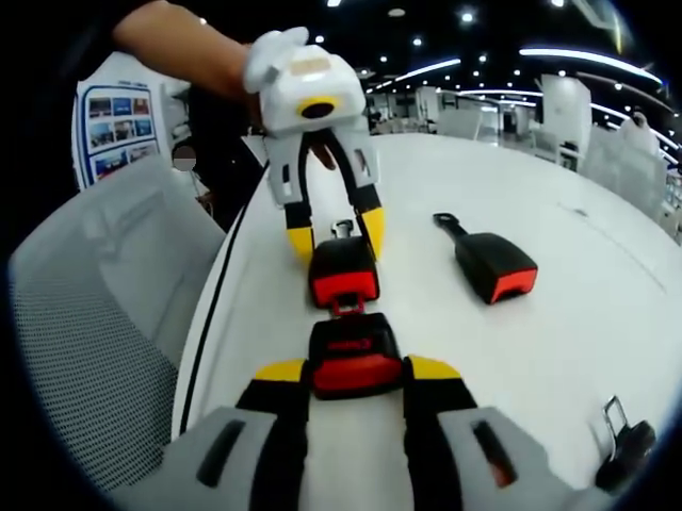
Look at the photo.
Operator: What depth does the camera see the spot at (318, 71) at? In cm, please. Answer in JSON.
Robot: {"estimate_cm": 9.8}
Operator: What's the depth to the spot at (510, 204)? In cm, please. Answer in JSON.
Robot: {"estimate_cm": 28.3}
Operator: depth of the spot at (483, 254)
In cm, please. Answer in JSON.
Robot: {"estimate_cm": 15.0}
